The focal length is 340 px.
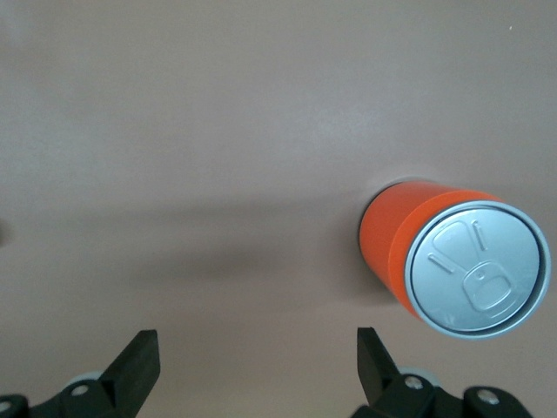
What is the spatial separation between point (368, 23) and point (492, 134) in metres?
0.273

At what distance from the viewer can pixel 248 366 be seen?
0.625 m

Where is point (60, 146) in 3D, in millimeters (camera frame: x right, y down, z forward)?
(-375, -108, 568)

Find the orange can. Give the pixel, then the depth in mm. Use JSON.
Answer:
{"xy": [409, 244], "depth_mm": 387}

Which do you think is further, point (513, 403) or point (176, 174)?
point (176, 174)

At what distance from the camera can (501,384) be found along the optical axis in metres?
0.624

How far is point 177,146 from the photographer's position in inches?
22.28

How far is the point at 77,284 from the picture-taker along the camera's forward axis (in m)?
0.605

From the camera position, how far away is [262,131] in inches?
22.03

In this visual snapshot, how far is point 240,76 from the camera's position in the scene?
0.546 m

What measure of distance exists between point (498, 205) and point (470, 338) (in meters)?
0.158

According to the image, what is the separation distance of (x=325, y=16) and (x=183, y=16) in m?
0.226

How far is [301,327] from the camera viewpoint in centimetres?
61.2

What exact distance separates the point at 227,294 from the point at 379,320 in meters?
0.278

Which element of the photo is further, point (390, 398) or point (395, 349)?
point (395, 349)

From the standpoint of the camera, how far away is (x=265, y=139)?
0.562m

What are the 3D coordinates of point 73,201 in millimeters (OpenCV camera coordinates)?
(-361, -15, 583)

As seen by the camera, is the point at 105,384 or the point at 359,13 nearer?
the point at 105,384
